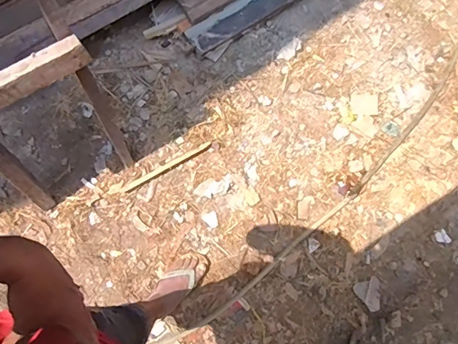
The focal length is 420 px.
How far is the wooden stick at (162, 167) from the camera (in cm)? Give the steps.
Edge pixels: (121, 191), (211, 143)
True span ≈ 36.9 cm
Span in the image = √((211 − 121)² + (191 − 143)²) = 102 px
Distance from the camera = focal length × true span ÷ span in the image = 420 × 36.9 ÷ 102 = 151.9 cm
